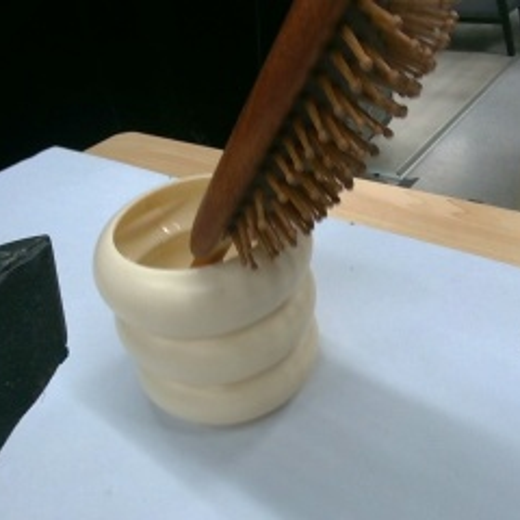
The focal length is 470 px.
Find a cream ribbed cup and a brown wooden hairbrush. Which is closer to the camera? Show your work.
Cream ribbed cup: at (209, 315), depth: about 19.2 cm
Brown wooden hairbrush: at (313, 107), depth: about 13.2 cm
Comparison: 13.2 < 19.2
Closer: brown wooden hairbrush
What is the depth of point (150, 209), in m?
0.242
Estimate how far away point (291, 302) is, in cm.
21.6
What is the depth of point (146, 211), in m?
0.240
